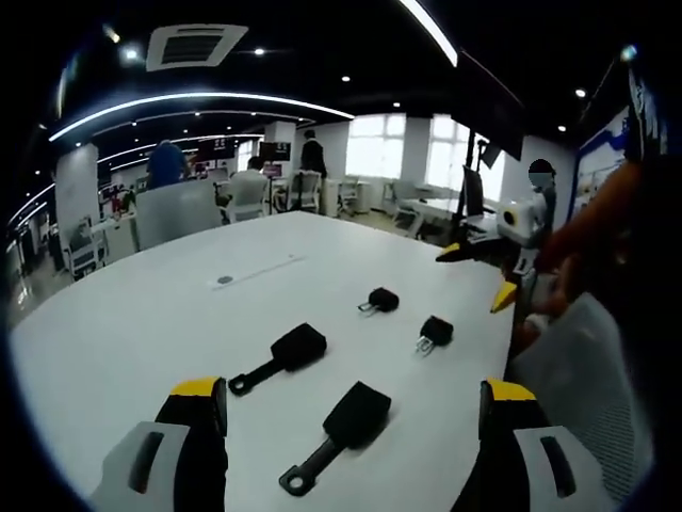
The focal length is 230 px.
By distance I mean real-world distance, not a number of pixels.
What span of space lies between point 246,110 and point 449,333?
6058 mm

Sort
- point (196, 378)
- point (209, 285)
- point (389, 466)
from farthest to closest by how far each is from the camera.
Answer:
point (209, 285)
point (196, 378)
point (389, 466)

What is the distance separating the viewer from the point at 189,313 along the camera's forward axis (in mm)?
366

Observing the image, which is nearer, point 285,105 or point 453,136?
point 453,136

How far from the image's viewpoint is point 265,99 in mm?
3621

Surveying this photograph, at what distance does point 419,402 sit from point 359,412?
90 mm

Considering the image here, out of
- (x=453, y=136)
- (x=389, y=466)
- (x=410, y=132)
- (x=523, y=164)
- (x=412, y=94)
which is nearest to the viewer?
(x=389, y=466)

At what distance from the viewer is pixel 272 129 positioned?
5079 mm

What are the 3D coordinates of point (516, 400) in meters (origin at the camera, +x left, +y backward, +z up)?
(-0.069, -0.065, -0.053)

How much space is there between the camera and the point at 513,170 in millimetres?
3009

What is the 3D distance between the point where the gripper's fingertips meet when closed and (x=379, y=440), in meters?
0.157

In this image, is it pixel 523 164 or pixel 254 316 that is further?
pixel 523 164

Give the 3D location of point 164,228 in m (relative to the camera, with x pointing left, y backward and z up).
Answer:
(0.894, -0.788, 0.215)

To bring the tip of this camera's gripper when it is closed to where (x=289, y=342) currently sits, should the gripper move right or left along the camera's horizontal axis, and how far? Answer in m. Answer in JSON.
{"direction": "left", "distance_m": 0.092}

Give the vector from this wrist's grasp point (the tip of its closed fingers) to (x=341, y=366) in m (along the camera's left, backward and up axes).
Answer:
(0.018, -0.188, -0.074)

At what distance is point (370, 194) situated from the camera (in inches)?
200.00

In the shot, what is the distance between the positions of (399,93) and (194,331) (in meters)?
4.856

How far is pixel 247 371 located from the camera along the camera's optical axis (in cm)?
27.4

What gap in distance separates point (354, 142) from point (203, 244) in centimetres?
540.8

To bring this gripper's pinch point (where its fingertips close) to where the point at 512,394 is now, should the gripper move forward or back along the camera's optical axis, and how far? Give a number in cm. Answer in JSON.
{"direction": "back", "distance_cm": 4.6}

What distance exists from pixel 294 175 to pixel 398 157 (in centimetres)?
278.5

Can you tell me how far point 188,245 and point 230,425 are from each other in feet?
2.520

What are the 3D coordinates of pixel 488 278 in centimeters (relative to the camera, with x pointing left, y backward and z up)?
(-41.6, -59.7, -1.6)

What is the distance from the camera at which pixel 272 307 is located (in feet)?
1.369

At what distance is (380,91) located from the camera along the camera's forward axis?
3393 millimetres

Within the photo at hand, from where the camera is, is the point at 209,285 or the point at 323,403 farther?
the point at 209,285

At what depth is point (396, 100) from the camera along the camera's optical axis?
360.9cm
